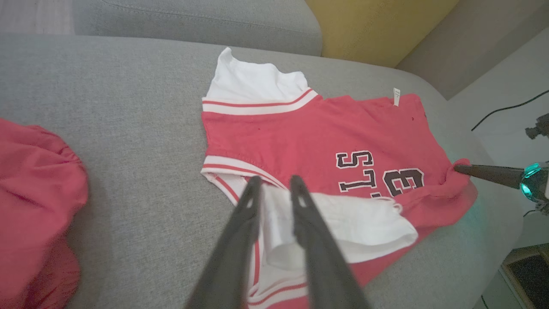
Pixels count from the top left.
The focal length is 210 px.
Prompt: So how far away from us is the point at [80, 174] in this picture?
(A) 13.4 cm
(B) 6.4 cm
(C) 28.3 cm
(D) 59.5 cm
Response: (A) 13.4 cm

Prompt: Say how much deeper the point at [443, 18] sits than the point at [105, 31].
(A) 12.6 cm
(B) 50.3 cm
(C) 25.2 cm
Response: (C) 25.2 cm

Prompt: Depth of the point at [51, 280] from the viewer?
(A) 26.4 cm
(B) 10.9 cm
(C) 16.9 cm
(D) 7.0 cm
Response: (B) 10.9 cm

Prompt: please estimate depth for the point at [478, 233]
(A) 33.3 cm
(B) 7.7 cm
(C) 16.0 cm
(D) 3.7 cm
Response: (A) 33.3 cm

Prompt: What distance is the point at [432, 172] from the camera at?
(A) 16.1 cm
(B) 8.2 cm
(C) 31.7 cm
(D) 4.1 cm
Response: (C) 31.7 cm

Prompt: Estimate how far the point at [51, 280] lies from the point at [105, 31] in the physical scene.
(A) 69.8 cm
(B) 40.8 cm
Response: (B) 40.8 cm

